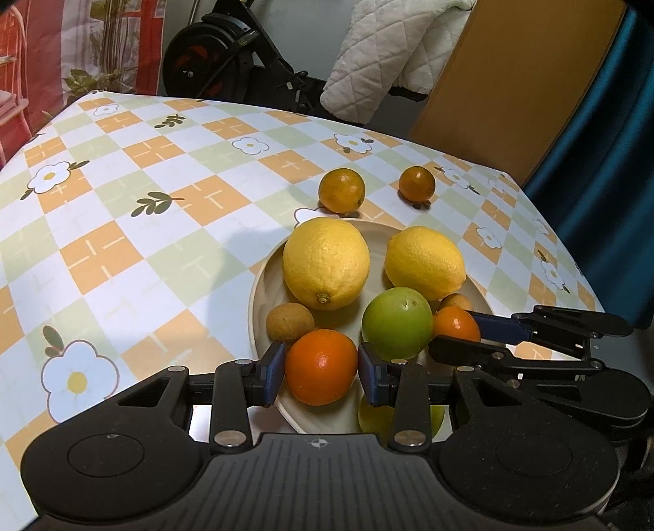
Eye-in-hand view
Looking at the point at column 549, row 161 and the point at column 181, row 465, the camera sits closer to the point at column 181, row 465.
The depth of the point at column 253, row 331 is 6.4 in.
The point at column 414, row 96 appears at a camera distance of 29.2 in.
